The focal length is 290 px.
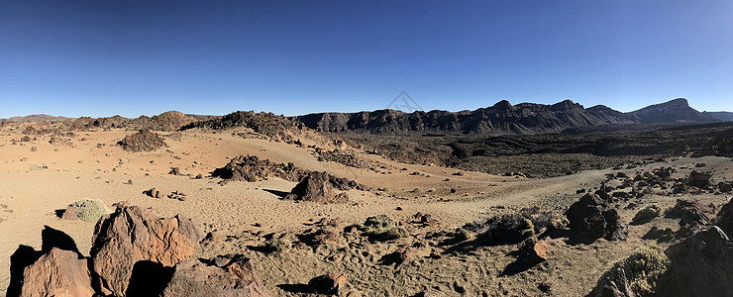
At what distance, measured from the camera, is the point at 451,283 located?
7.94m

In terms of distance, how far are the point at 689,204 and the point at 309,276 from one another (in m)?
13.1

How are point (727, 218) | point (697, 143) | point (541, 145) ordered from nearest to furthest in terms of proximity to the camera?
1. point (727, 218)
2. point (697, 143)
3. point (541, 145)

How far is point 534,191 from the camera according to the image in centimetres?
2195

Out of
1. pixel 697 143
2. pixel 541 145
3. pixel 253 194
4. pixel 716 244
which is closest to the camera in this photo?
pixel 716 244

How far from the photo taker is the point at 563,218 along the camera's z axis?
36.4ft

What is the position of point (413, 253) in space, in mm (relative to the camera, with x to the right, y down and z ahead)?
(1559, 3496, 9742)

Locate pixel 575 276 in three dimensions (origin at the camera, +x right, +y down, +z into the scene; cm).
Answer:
(525, 323, 740)

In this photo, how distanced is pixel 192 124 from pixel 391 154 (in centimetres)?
3781

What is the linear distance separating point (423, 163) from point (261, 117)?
29.6 metres

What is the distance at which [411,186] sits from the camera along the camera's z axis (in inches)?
1122

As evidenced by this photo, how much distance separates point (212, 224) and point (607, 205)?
14856 millimetres

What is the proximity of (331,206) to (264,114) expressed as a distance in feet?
138

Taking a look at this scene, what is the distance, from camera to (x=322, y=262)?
9156mm

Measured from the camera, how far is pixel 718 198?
1218 cm

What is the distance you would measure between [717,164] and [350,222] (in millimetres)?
28769

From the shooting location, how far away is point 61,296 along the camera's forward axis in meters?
5.08

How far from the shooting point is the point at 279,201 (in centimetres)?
1700

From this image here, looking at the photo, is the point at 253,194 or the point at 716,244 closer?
the point at 716,244

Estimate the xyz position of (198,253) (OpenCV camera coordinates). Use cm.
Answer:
(-534, 336, 935)

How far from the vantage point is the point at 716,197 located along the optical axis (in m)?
12.5

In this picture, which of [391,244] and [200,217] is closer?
[391,244]

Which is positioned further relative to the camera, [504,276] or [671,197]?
[671,197]
